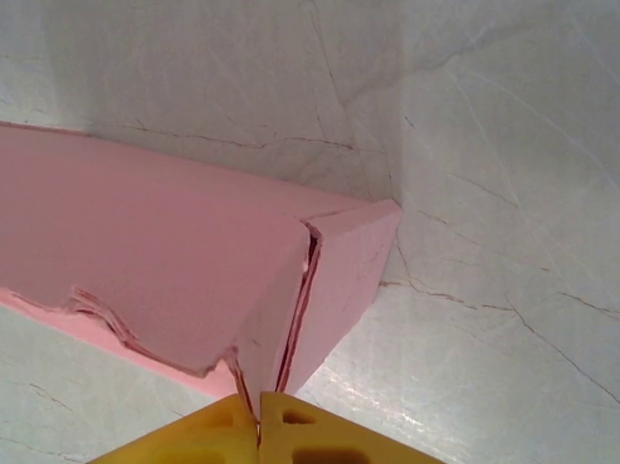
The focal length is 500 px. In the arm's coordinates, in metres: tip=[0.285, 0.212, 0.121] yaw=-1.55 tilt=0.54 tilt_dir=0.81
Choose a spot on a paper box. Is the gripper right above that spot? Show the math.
Paper box: at (221, 278)
Going straight down, the gripper lands at: (360, 309)
Offset right in the image ≈ -0.004 m
Offset up in the image ≈ 0.028 m
Image right, in the arm's axes = (cos(yaw), sin(yaw)) = (cos(-1.55), sin(-1.55)) = (0.021, -1.000)
Image up, in the arm's axes = (-sin(yaw), cos(yaw)) = (1.000, 0.021)
Move = offset right · image right + offset up · image up = -0.004 · (0.021, -1.000) + 0.028 · (1.000, 0.021) = (0.028, 0.005) m
Target = tip + move = (0.285, 0.212) + (0.028, 0.005) = (0.313, 0.217) m
Distance to move = √(0.028² + 0.005²) = 0.028 m
Lined up (within 0.02 m)? 0.028 ≥ 0.02, so no
